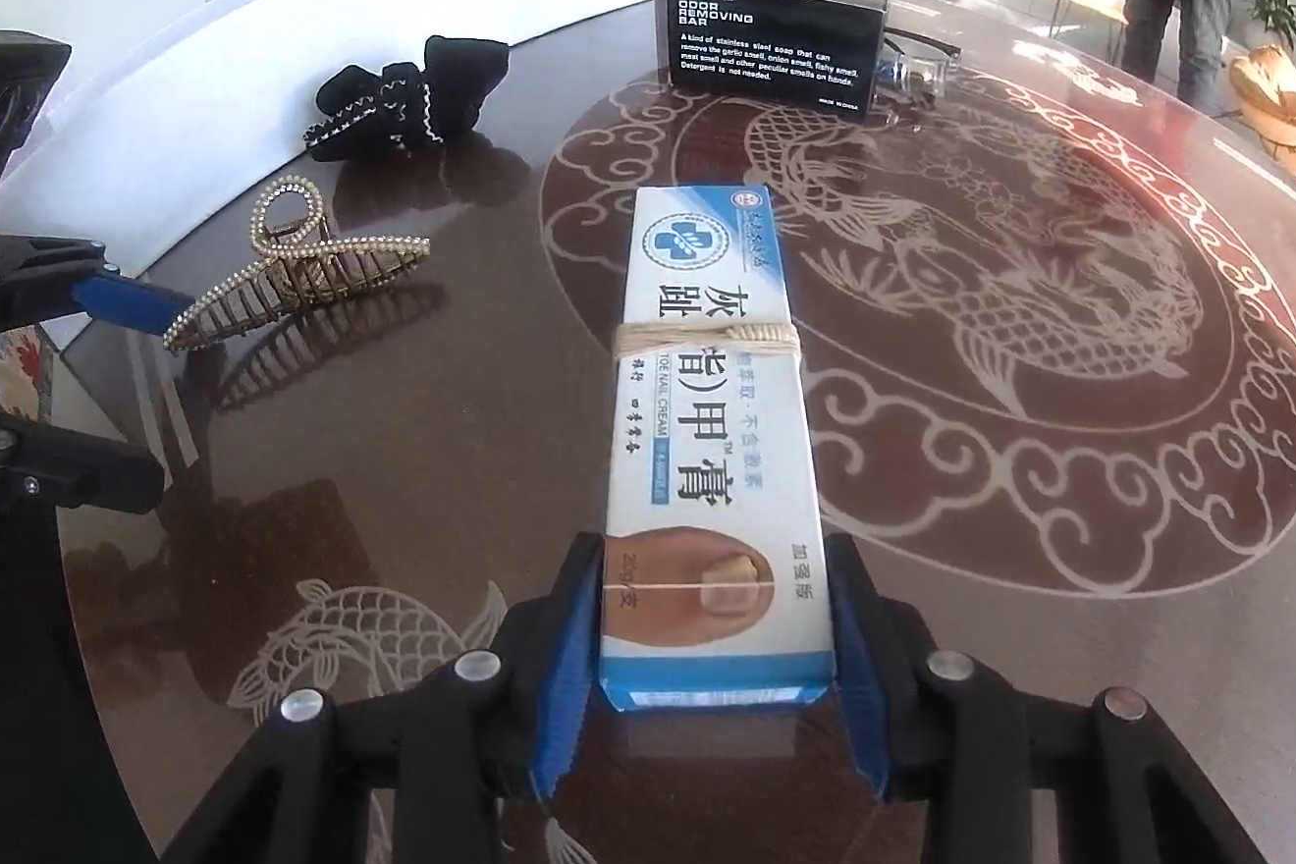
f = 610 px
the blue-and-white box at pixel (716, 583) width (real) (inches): 1.5
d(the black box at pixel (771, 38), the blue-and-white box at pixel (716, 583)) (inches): 9.9
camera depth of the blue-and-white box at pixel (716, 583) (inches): 4.1
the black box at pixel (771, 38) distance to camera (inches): 9.8
